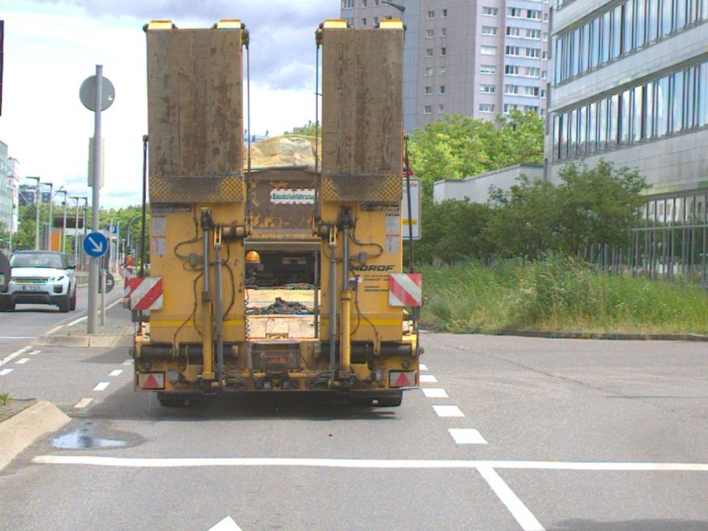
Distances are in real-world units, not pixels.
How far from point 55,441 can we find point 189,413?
4239 mm

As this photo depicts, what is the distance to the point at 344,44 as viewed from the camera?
799 inches

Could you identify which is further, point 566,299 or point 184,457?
point 566,299

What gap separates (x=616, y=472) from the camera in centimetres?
1649

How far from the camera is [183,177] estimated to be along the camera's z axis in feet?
66.7

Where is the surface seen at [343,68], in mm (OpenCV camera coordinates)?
(-87, -1676, 20293)

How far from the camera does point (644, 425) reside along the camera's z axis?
20819mm

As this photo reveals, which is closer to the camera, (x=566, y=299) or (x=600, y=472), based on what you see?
(x=600, y=472)

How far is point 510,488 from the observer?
15244mm

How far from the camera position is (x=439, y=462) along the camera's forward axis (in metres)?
17.1

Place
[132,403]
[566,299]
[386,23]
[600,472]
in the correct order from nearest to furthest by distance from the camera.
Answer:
[600,472] < [386,23] < [132,403] < [566,299]

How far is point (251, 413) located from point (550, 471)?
19.4 feet

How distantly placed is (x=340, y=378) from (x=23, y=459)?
4788 millimetres

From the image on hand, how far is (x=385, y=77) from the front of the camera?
20318 millimetres

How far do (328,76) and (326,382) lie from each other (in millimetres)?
2617

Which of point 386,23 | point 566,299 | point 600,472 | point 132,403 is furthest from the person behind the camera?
point 566,299

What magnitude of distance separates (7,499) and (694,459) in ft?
18.9

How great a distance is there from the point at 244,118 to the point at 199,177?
2.09 feet

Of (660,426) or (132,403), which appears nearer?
(660,426)

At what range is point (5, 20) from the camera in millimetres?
19857

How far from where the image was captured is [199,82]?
20.2m

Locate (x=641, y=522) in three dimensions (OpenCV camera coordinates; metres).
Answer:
(1.63, 1.45, 13.53)

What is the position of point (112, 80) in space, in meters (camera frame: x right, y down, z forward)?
(-3.92, -3.00, 38.61)
